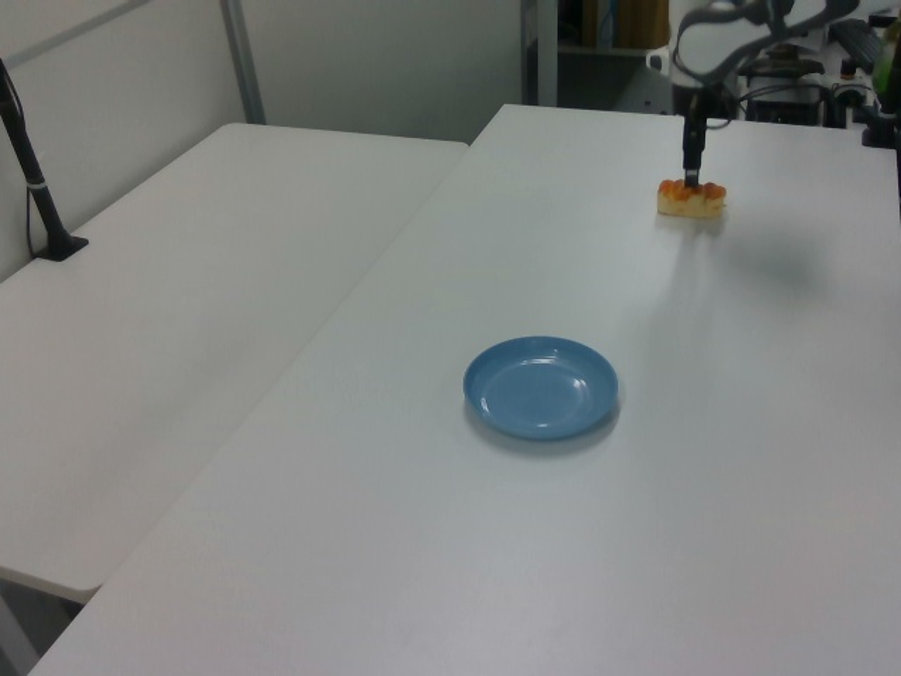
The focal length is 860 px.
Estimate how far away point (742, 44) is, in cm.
111.6
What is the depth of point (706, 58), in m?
1.15
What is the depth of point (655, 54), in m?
1.35
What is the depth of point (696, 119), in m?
1.34
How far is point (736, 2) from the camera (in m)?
1.16
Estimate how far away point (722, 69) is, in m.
1.16
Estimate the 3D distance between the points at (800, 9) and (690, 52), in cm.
15.5
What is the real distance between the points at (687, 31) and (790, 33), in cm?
14.0
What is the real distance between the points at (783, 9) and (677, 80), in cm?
26.3
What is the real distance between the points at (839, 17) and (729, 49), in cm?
14.1
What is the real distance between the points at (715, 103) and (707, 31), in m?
0.22
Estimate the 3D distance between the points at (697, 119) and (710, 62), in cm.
19.7
